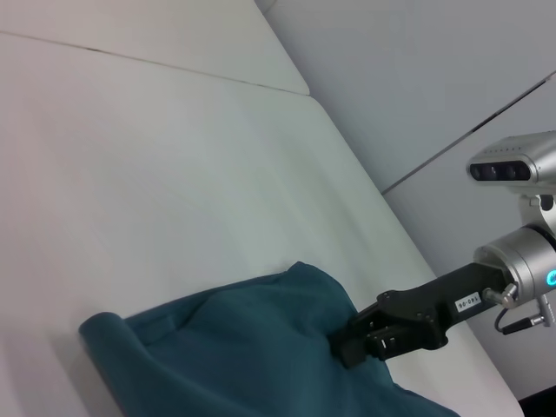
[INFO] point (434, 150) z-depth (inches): 32.6
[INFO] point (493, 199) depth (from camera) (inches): 31.3
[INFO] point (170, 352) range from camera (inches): 13.6
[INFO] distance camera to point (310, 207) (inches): 25.0
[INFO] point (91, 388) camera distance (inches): 11.7
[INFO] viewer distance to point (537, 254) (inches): 17.9
